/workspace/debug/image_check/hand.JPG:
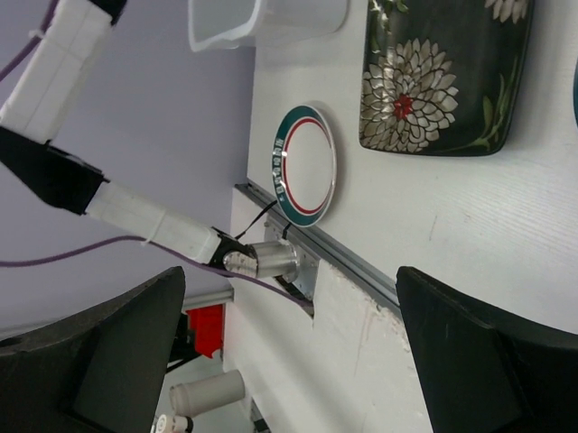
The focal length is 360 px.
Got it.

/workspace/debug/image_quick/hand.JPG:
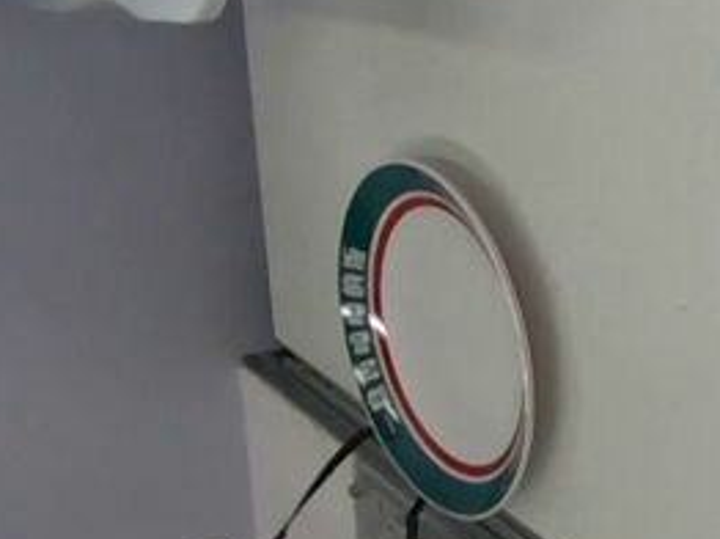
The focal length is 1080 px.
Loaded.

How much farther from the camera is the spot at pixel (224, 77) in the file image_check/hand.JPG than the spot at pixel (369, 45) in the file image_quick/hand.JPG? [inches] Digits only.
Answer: 5.8
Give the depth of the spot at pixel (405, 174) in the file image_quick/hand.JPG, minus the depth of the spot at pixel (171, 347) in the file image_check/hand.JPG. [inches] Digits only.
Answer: 17.8
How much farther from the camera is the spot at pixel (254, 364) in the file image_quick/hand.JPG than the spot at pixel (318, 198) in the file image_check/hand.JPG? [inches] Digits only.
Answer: 12.2
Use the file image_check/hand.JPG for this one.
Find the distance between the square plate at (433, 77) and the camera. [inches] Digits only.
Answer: 14.3
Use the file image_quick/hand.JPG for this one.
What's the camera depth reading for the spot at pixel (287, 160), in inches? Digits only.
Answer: 30.0
